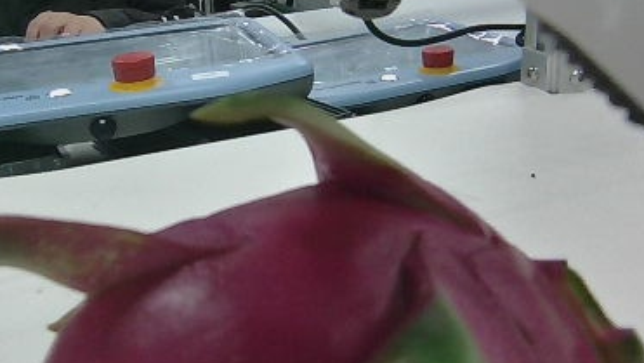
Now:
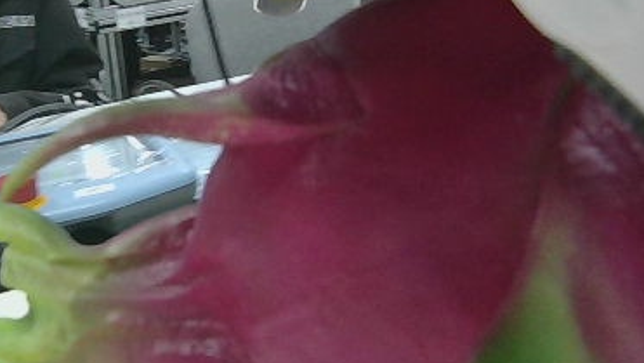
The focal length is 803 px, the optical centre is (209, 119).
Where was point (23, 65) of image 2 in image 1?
out of view
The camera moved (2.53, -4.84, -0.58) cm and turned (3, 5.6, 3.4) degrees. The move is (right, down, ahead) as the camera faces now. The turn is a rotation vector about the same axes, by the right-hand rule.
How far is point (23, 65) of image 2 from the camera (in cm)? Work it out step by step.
In image 1: out of view, so can't triangulate
Depth by eye ≈ 126.1 cm
